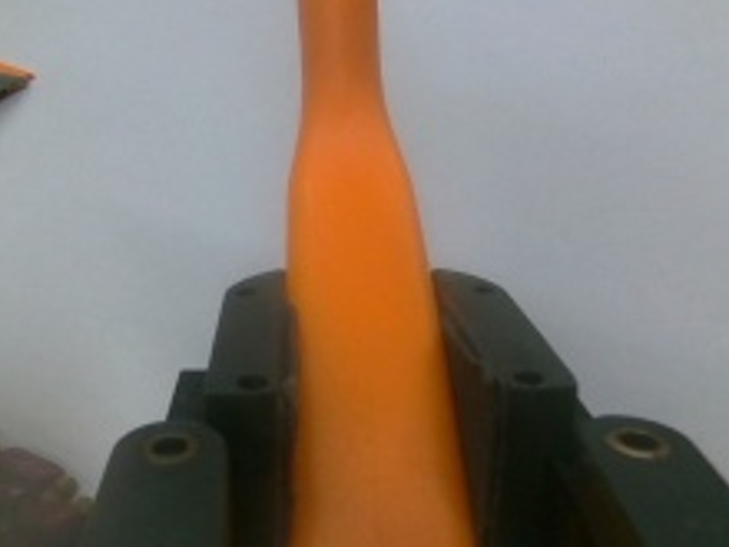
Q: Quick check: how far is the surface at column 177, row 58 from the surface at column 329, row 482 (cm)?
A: 25.2 cm
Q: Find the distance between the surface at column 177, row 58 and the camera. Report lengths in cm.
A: 29.2 cm
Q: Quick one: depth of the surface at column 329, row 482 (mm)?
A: 78 mm
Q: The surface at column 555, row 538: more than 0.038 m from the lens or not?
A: yes
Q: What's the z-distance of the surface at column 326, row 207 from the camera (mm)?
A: 94 mm
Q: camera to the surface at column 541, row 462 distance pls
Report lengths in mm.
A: 76 mm
